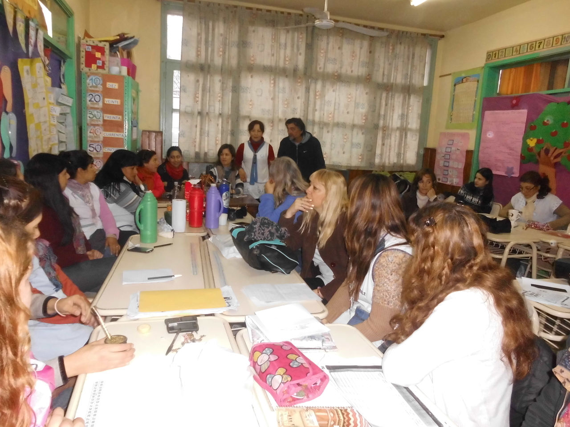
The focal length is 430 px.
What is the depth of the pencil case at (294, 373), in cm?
122.1
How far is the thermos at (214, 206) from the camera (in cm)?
303.9
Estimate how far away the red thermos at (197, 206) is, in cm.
321.6
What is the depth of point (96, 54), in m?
4.790
